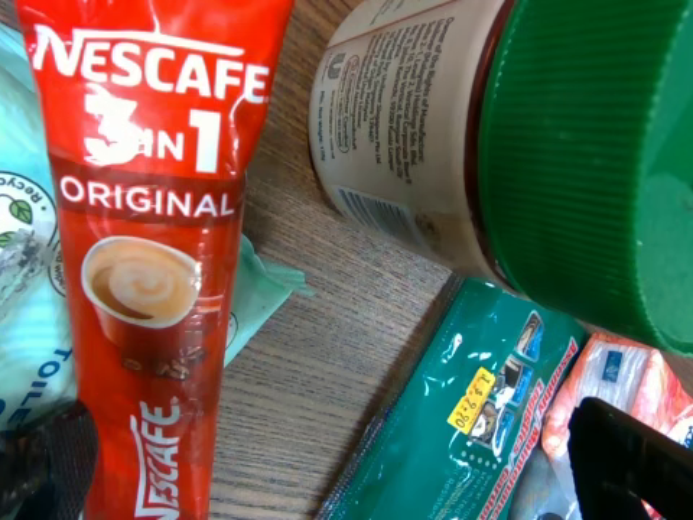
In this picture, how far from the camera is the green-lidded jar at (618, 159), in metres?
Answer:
0.054 m, roughly.
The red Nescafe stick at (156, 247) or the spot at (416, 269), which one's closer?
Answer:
The red Nescafe stick at (156, 247), by the look of it.
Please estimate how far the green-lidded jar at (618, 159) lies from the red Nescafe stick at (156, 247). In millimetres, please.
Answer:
That's roughly 64 mm.
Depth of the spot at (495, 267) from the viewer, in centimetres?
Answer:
Maybe 8.1 cm.
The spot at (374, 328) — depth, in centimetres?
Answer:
It's roughly 15.2 cm from the lens.
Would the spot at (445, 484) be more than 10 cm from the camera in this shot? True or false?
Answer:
true
